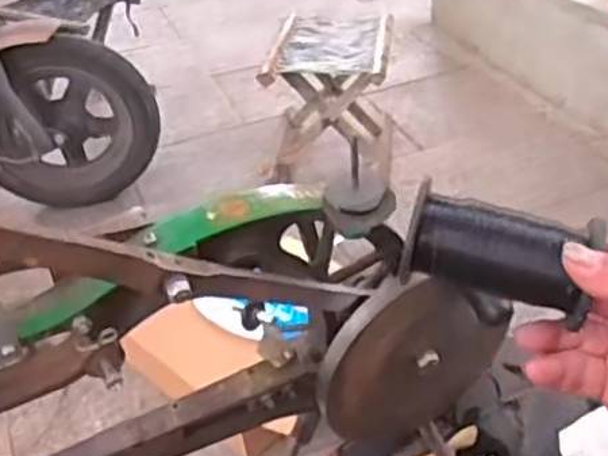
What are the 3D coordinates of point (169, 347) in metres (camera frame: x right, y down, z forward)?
(-0.188, 0.163, 1.118)

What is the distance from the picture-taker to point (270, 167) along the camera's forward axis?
1.48 m

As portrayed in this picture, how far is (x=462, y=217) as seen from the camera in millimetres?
383

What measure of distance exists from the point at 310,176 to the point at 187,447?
3.319ft

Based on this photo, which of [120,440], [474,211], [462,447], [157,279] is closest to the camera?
[474,211]

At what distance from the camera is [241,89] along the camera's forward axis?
1698 millimetres

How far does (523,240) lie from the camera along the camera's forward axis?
1.233ft

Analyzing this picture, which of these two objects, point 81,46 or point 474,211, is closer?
point 474,211

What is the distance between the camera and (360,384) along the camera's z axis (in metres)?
0.57

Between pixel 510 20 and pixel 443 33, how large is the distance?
24.1 cm

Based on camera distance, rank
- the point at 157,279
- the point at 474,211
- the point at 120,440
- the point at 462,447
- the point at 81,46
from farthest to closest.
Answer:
the point at 81,46 → the point at 462,447 → the point at 120,440 → the point at 157,279 → the point at 474,211

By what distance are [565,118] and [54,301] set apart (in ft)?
4.41

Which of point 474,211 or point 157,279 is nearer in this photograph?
point 474,211

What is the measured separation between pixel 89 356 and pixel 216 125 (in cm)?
126.5

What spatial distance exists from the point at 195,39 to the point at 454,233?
64.84 inches

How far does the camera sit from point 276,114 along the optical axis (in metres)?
1.68

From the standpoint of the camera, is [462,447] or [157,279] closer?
[157,279]

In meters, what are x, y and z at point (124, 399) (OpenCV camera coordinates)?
(-0.248, 0.234, 1.118)

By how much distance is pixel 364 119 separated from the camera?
1547 millimetres

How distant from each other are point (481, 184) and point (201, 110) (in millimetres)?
627

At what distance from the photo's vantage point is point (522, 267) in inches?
14.71

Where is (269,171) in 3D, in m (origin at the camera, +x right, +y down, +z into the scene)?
(-0.065, -0.112, 1.483)

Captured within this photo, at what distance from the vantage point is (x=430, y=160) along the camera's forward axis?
1.52 metres
